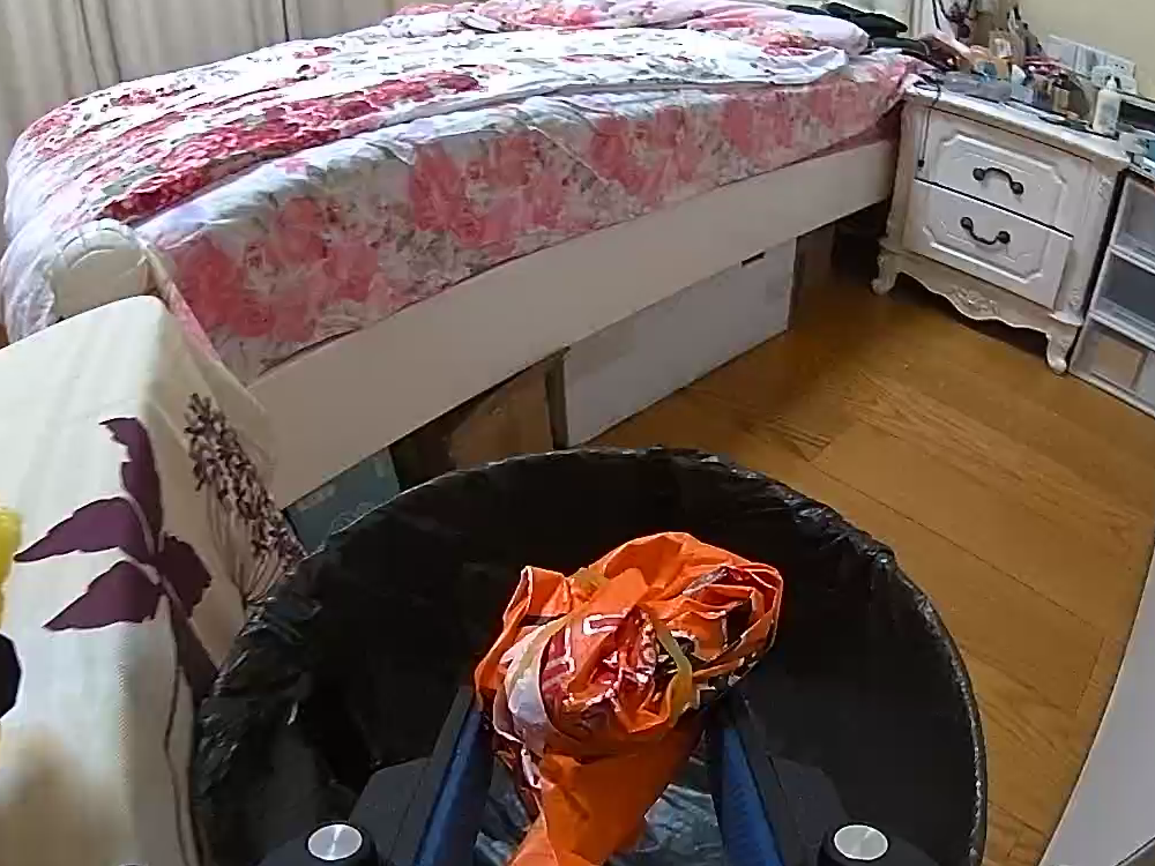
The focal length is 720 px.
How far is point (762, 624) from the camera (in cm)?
11.0
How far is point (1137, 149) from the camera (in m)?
1.04
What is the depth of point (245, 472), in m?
0.39
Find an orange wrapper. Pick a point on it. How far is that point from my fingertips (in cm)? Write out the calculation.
Where the fingertips would meet: at (608, 729), depth ~ 12.9 cm
Orange wrapper: at (602, 661), depth ~ 9.8 cm
Ahead = object depth - fingertip depth = 9.8 - 12.9 = -3.1 cm
Right of the fingertips ~ -0.1 cm
Down from the fingertips ~ -1.9 cm
Distance = sqrt(ahead**2 + right**2 + down**2) = sqrt((-3.1)**2 + (-0.1)**2 + (-1.9)**2) = 3.6 cm
